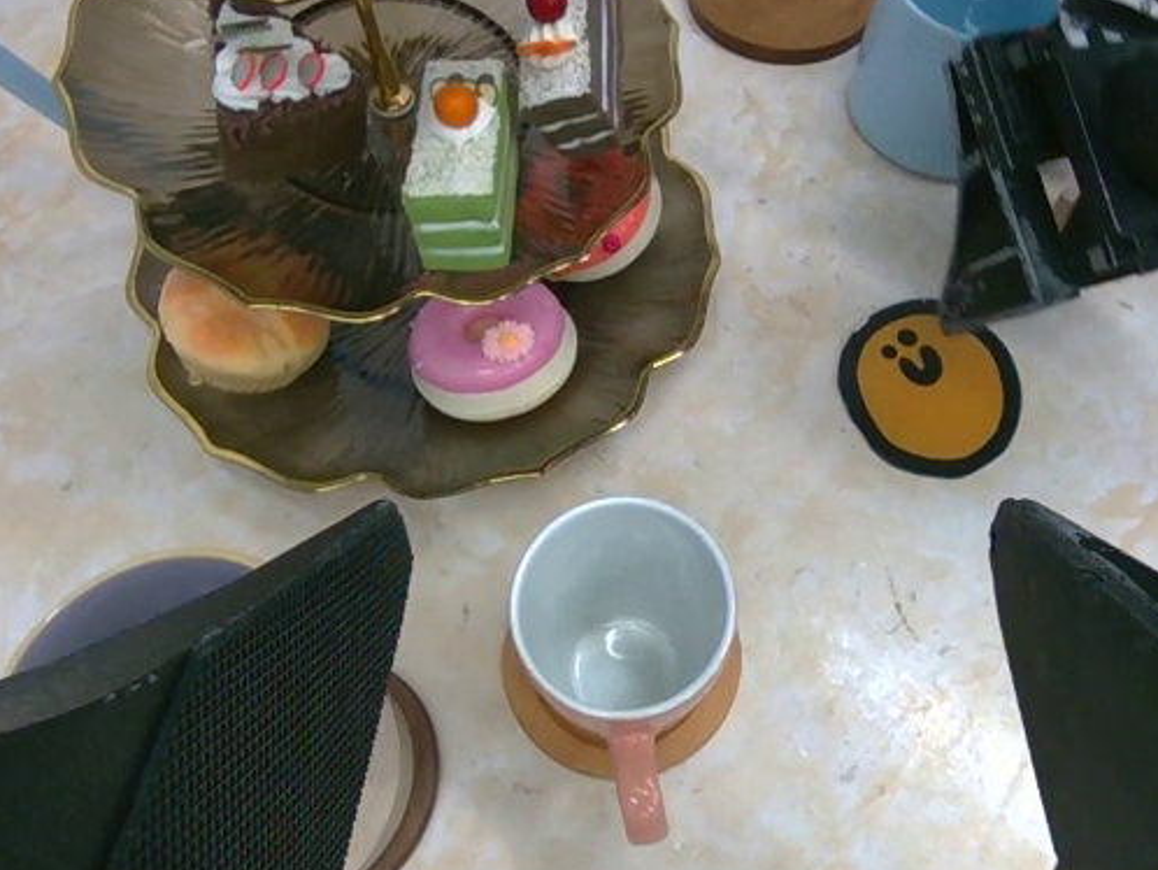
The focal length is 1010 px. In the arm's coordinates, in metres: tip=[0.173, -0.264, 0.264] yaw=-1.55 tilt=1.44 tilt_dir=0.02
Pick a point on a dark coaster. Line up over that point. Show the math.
Dark coaster: at (926, 378)
Spot straight below the gripper: (678, 822)
Offset right in the picture ≈ 0.110 m
Offset up in the picture ≈ 0.187 m
Picture right, in the arm's axes = (cos(yaw), sin(yaw)) = (cos(-1.55), sin(-1.55)) = (0.021, -1.000)
Picture up, in the arm's axes = (-sin(yaw), cos(yaw)) = (1.000, 0.021)
Move = offset right * picture right + offset up * picture up = 0.110 * (0.021, -1.000) + 0.187 * (1.000, 0.021) = (0.189, -0.106) m
Target = tip + move = (0.173, -0.264) + (0.189, -0.106) = (0.362, -0.370) m
Distance to move = sqrt(0.189^2 + (-0.106)^2) = 0.217 m
Lined up before the move (within 0.02 m)? 0.217 >= 0.02, so no
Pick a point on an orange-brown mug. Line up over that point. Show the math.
Orange-brown mug: at (624, 598)
Spot straight below the gripper: (678, 822)
Offset right in the picture ≈ -0.021 m
Offset up in the picture ≈ 0.070 m
Picture right, in the arm's axes = (cos(yaw), sin(yaw)) = (cos(-1.55), sin(-1.55)) = (0.021, -1.000)
Picture up, in the arm's axes = (-sin(yaw), cos(yaw)) = (1.000, 0.021)
Move = offset right * picture right + offset up * picture up = -0.021 * (0.021, -1.000) + 0.070 * (1.000, 0.021) = (0.070, 0.022) m
Target = tip + move = (0.173, -0.264) + (0.070, 0.022) = (0.243, -0.242) m
Distance to move = sqrt(0.070^2 + 0.022^2) = 0.073 m
Lined up before the move (within 0.02 m)? 0.073 >= 0.02, so no
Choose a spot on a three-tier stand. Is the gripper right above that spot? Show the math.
Three-tier stand: at (303, 245)
Spot straight below the gripper: (678, 822)
Offset right in the picture ≈ -0.124 m
Offset up in the picture ≈ 0.150 m
Picture right, in the arm's axes = (cos(yaw), sin(yaw)) = (cos(-1.55), sin(-1.55)) = (0.021, -1.000)
Picture up, in the arm's axes = (-sin(yaw), cos(yaw)) = (1.000, 0.021)
Move = offset right * picture right + offset up * picture up = -0.124 * (0.021, -1.000) + 0.150 * (1.000, 0.021) = (0.147, 0.127) m
Target = tip + move = (0.173, -0.264) + (0.147, 0.127) = (0.320, -0.137) m
Distance to move = sqrt(0.147^2 + 0.127^2) = 0.194 m
Lined up (within 0.02 m)? 0.194 >= 0.02, so no
